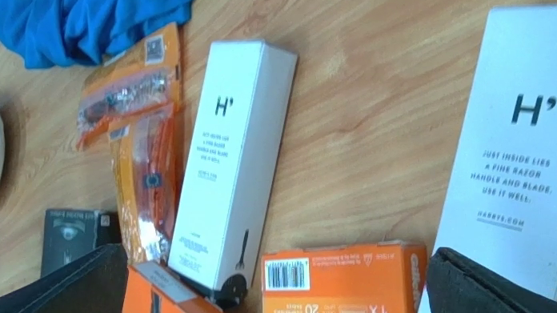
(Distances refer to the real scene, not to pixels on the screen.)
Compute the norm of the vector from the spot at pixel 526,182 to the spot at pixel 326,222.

13.6 cm

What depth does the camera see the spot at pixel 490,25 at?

23.7 cm

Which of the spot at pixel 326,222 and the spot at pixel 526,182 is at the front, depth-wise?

the spot at pixel 526,182

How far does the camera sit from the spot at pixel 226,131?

34.7 cm

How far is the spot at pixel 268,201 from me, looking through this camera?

35.9 cm

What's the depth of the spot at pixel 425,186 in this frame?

28.3 cm

